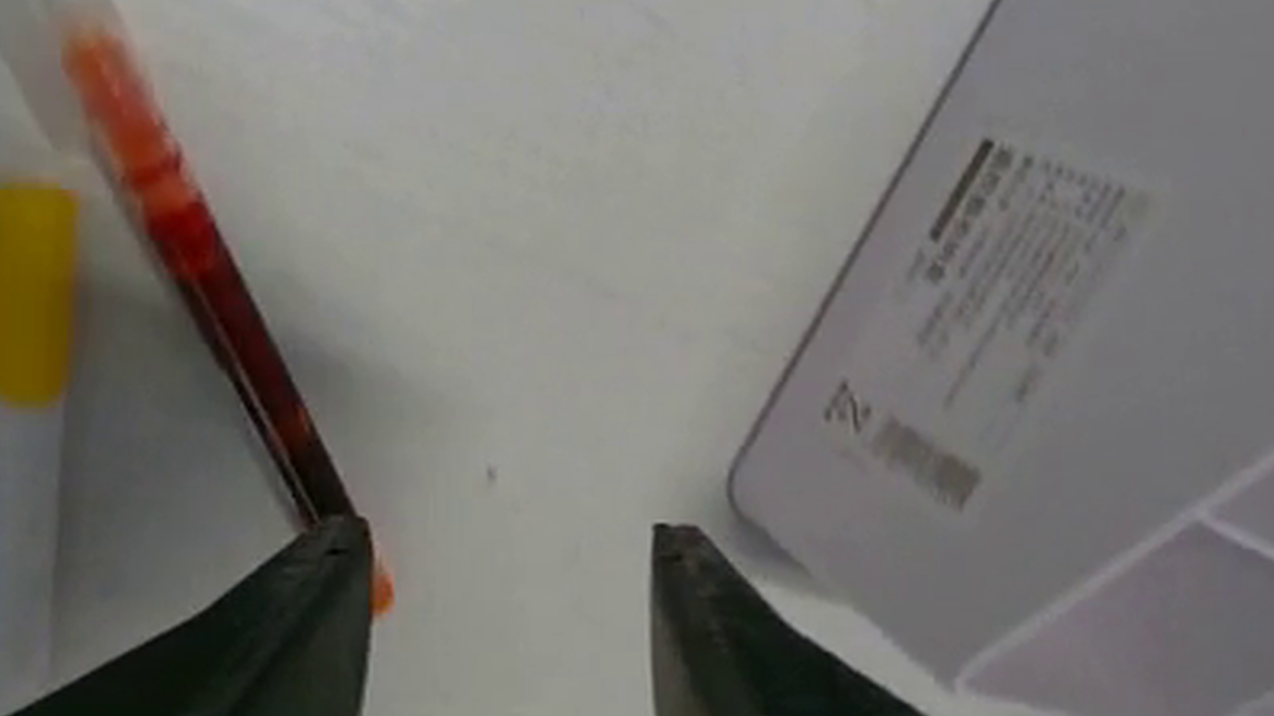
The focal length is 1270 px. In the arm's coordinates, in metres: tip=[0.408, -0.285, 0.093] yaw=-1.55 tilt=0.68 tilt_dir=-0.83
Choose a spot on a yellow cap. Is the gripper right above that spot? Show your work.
Yellow cap: pixel (30, 219)
Going straight down, the gripper lands at: (283, 335)
Error right in the picture ≈ -0.036 m
Error up in the picture ≈ 0.027 m
Picture right, in the arm's axes = (cos(yaw), sin(yaw)) = (cos(-1.55), sin(-1.55)) = (0.021, -1.000)
Picture up, in the arm's axes = (-sin(yaw), cos(yaw)) = (1.000, 0.021)
Move = error right × picture right + error up × picture up = -0.036 × (0.021, -1.000) + 0.027 × (1.000, 0.021) = (0.026, 0.037) m
Goal = tip + move = (0.408, -0.285) + (0.026, 0.037) = (0.434, -0.248) m
Distance to move = √(0.026² + 0.037²) = 0.045 m
Lined up (within 0.02 m)? 0.045 ≥ 0.02, so no
